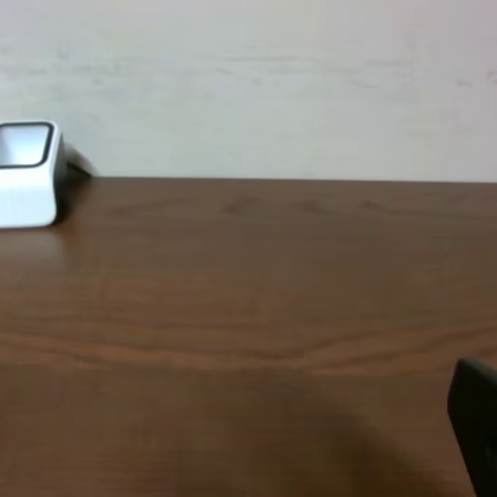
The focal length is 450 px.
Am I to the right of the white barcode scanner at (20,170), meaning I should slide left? Yes.
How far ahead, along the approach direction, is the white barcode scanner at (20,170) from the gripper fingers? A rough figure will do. 0.39 m.
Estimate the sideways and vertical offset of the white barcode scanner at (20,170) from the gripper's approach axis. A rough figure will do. Left by 0.20 m, down by 0.05 m.
